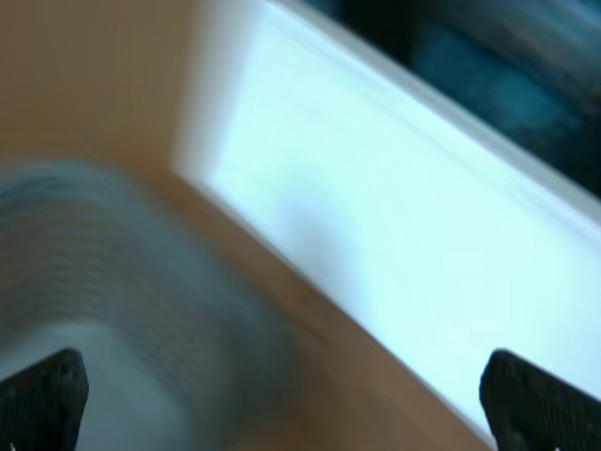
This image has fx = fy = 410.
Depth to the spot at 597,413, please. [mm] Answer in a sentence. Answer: That's 66 mm.
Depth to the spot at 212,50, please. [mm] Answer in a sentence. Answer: That's 558 mm.
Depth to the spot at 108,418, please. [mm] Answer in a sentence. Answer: That's 464 mm.
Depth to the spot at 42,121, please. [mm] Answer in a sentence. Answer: That's 456 mm.
